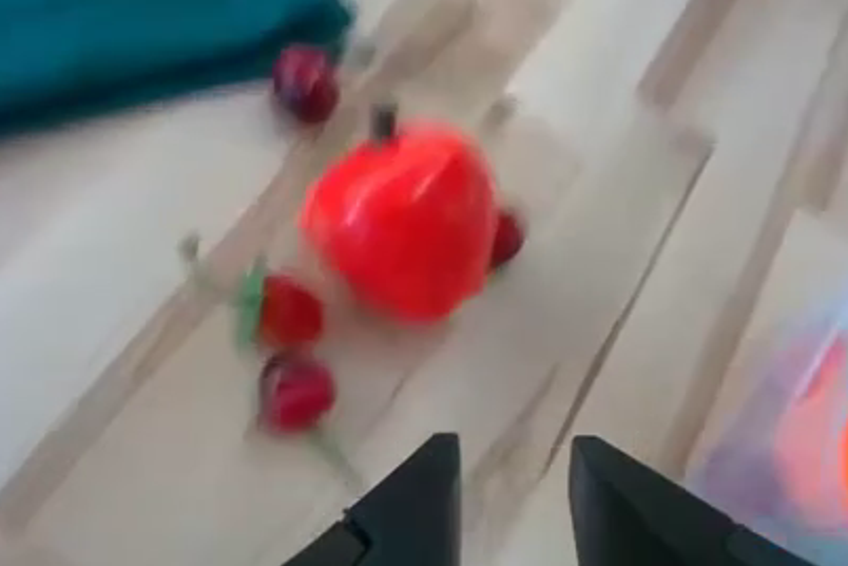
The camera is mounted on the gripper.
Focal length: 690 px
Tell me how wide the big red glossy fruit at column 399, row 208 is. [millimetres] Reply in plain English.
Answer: A gripper closing on the big red glossy fruit at column 399, row 208 needs an opening of about 55 millimetres.
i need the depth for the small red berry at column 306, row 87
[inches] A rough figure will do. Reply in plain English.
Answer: The z-distance from the camera to the small red berry at column 306, row 87 is 9 inches.
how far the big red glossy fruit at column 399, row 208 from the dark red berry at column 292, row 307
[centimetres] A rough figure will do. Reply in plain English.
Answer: The distance of the big red glossy fruit at column 399, row 208 from the dark red berry at column 292, row 307 is about 5 centimetres.
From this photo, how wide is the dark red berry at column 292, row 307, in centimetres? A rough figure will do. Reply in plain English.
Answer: The estimated width of the dark red berry at column 292, row 307 is 2 centimetres.
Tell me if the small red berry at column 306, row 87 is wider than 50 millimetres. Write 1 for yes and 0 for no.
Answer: 0
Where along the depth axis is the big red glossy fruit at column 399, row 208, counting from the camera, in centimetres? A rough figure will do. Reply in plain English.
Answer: Relative to the camera, the big red glossy fruit at column 399, row 208 sits at a depth of 19 centimetres.
